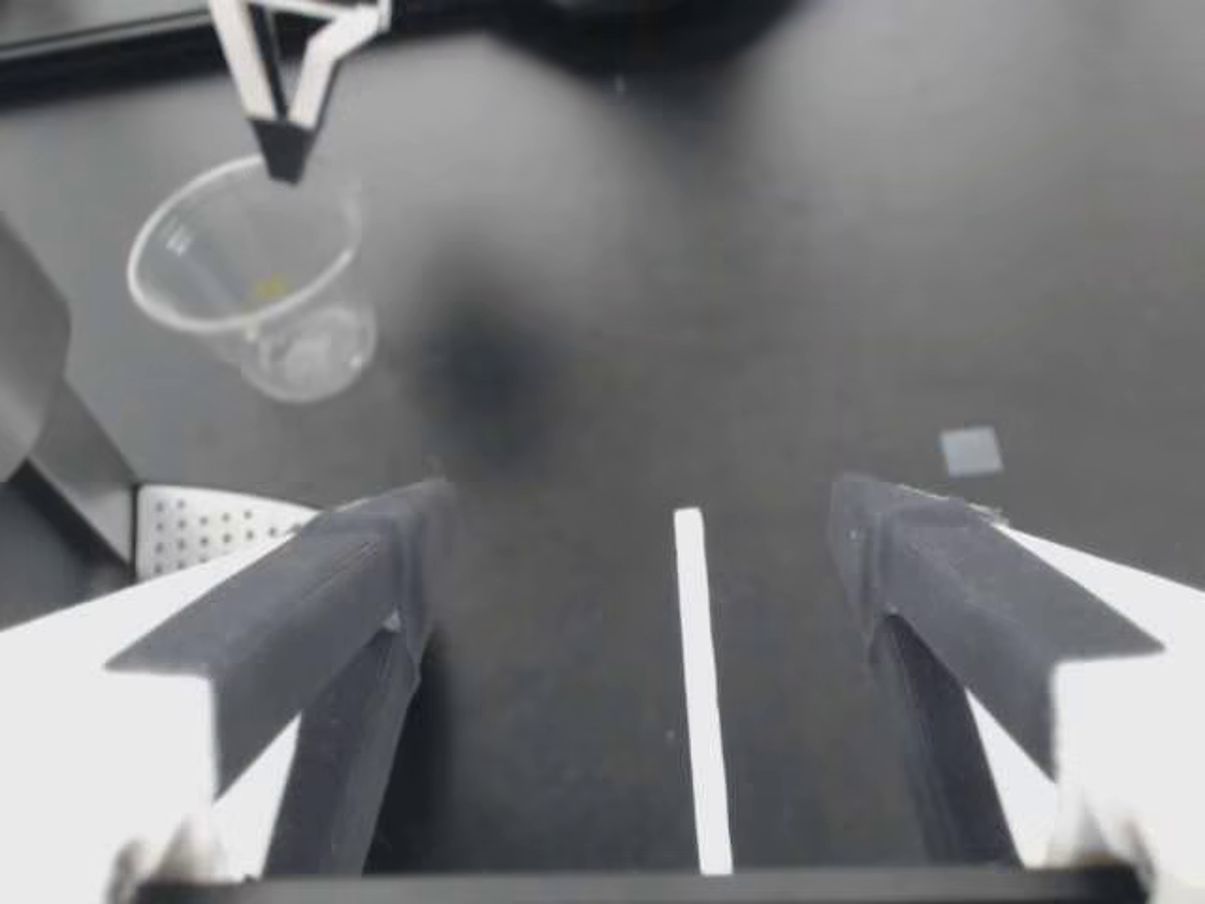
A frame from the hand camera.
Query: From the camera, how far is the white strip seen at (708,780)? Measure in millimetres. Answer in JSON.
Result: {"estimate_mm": 388}
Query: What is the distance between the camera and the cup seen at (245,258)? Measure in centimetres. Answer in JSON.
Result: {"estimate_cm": 51.2}
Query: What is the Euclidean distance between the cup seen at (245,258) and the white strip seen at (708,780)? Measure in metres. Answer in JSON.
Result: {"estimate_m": 0.295}
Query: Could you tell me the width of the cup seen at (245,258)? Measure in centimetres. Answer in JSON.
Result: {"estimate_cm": 9.6}
